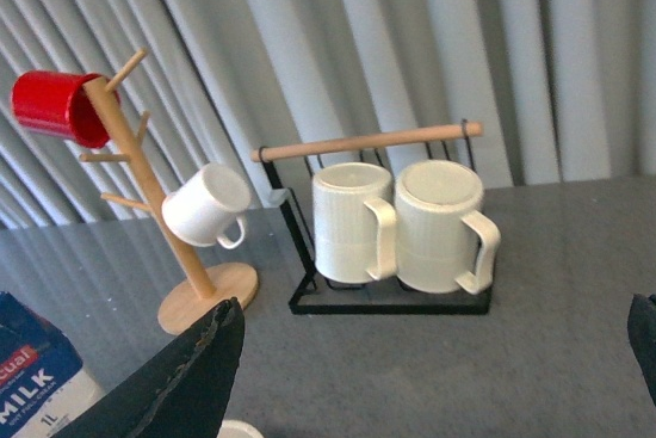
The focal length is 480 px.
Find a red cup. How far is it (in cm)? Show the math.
Pixel: (50, 108)
Endpoints: (12, 105), (96, 111)
Size in pixels = √((96 - 12)² + (111 - 105)²) = 84 px
Real size ≈ 8.8 cm
Depth = focal length · real size / size in pixels = 480 · 8.8 / 84 = 50.3 cm
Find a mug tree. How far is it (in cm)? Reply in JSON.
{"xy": [203, 296], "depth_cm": 60.4}
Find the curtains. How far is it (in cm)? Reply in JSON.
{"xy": [537, 28], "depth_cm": 56.5}
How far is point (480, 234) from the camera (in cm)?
38.4
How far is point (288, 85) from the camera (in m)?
0.668
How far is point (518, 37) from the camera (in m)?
0.576
